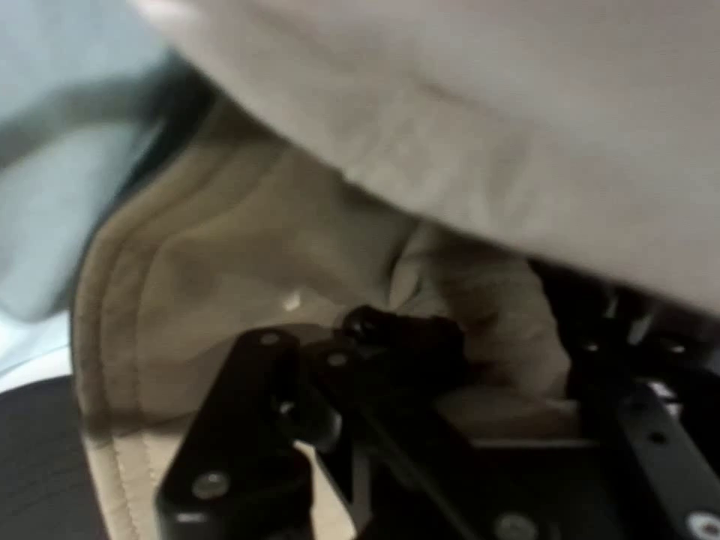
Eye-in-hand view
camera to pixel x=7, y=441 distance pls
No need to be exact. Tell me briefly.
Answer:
Maybe 164mm.
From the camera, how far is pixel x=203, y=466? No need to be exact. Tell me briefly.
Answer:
Depth: 91mm.
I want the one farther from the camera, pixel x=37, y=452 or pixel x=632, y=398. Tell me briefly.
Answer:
Pixel x=37, y=452.
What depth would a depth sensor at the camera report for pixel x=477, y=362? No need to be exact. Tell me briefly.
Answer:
Around 119mm.
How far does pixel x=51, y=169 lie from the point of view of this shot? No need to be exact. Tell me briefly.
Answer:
Estimated at 111mm.
